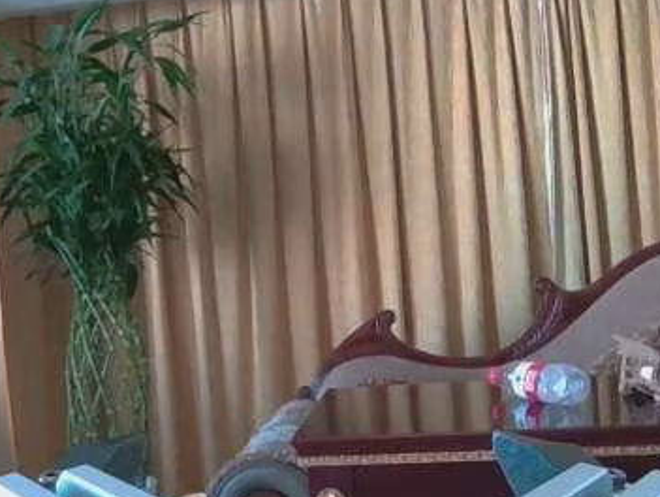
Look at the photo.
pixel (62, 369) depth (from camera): 3.26 metres
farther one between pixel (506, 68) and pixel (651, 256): pixel (506, 68)
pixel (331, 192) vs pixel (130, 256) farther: pixel (331, 192)
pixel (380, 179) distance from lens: 3.23 metres
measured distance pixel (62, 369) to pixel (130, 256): 0.98 metres
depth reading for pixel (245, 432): 3.21 metres
